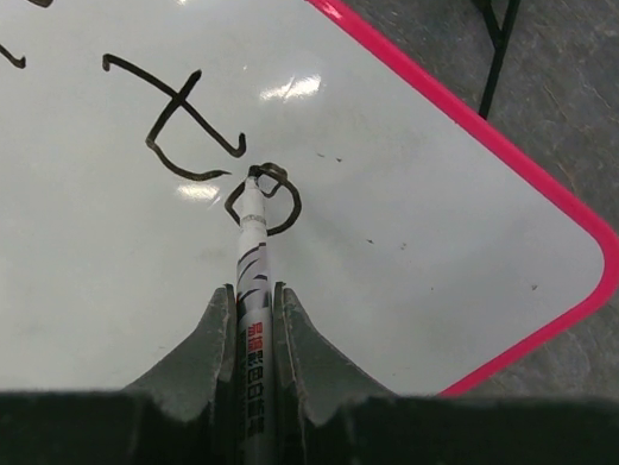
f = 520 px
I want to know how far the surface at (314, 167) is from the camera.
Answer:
187 mm
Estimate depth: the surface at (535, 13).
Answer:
425 mm
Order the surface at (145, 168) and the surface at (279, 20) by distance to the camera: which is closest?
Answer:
the surface at (279, 20)
